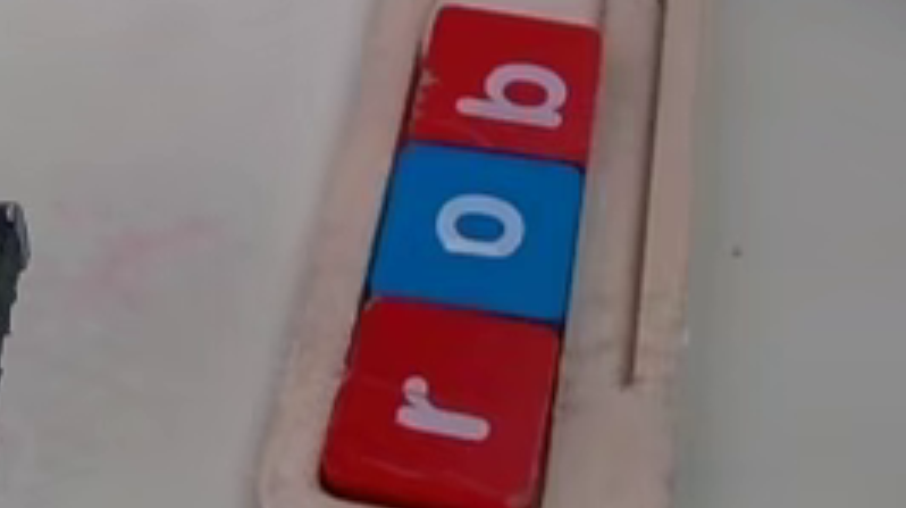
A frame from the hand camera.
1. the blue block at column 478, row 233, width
31 mm.
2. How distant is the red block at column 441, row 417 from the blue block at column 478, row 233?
33 mm.
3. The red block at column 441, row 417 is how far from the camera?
196 mm.
